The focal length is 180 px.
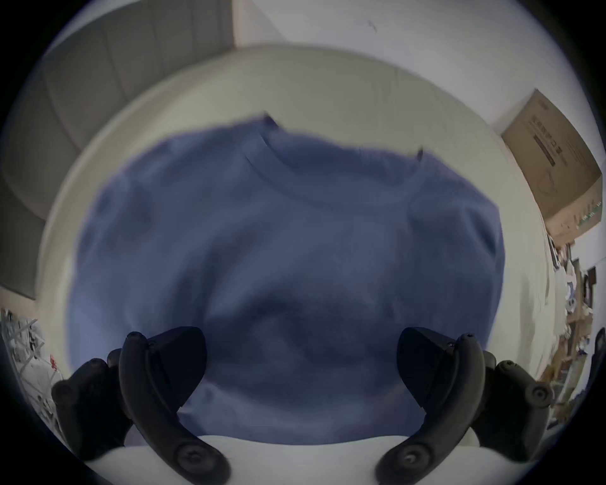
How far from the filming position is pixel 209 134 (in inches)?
5.95

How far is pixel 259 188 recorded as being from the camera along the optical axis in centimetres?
13.6

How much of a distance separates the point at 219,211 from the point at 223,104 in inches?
6.85

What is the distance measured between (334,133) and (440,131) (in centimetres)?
23.3

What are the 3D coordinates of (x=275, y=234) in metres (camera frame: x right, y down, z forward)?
(-0.020, -0.006, 0.124)

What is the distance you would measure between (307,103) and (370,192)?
15.4 cm

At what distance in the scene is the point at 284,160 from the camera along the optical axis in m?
0.145

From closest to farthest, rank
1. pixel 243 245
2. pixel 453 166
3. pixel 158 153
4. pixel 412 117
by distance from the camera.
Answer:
pixel 243 245, pixel 158 153, pixel 453 166, pixel 412 117

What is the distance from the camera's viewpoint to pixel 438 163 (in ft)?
0.565

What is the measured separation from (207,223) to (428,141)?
29.2 centimetres

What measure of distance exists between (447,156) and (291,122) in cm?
22.3

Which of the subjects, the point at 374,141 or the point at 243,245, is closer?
the point at 243,245

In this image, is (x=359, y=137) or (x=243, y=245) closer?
(x=243, y=245)

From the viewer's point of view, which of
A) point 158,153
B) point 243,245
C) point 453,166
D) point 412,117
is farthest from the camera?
point 412,117

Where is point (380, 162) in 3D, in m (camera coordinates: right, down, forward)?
(0.076, -0.079, 0.155)

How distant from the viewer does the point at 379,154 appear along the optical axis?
0.160 meters

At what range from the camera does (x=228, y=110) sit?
170 mm

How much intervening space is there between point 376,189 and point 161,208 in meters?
0.184

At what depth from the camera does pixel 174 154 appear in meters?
0.139

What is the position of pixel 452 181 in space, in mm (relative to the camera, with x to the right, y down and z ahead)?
(182, -76, 160)

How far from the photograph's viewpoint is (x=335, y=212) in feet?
0.440

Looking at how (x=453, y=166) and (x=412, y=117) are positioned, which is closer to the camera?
(x=453, y=166)

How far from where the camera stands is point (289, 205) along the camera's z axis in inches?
5.25
